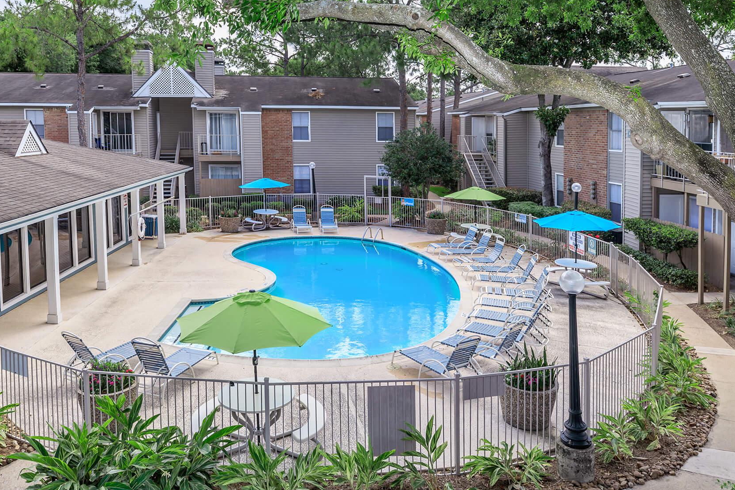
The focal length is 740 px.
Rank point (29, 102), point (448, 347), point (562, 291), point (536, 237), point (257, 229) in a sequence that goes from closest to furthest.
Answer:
point (448, 347), point (562, 291), point (536, 237), point (257, 229), point (29, 102)

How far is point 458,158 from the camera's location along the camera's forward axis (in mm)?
38412

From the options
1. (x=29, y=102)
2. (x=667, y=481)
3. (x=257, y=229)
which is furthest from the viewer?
(x=29, y=102)

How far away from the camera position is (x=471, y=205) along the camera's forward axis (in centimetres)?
3231

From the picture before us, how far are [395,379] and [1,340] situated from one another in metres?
9.58

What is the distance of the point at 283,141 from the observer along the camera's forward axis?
137 feet

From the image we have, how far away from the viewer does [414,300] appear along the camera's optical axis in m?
21.9

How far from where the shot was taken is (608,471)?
9370 mm

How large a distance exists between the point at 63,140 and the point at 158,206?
18.2 metres

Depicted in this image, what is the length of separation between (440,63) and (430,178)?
28.1m

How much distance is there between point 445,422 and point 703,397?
4209mm

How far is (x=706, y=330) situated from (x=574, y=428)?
8.96 metres

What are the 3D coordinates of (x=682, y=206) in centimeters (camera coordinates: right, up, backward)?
(1082, 132, -2593)

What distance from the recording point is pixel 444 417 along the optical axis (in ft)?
35.4

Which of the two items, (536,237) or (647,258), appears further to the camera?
(536,237)

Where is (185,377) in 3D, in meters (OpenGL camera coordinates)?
(-2.73, -1.99, -11.02)

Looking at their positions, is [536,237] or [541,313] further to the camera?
[536,237]

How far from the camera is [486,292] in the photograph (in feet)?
69.3

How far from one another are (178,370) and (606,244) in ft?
43.3

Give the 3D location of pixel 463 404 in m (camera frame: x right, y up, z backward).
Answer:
(1.46, -2.44, -11.36)

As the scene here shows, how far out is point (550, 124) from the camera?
31670 millimetres

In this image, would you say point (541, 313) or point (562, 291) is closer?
point (541, 313)

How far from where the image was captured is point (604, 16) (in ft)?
97.2
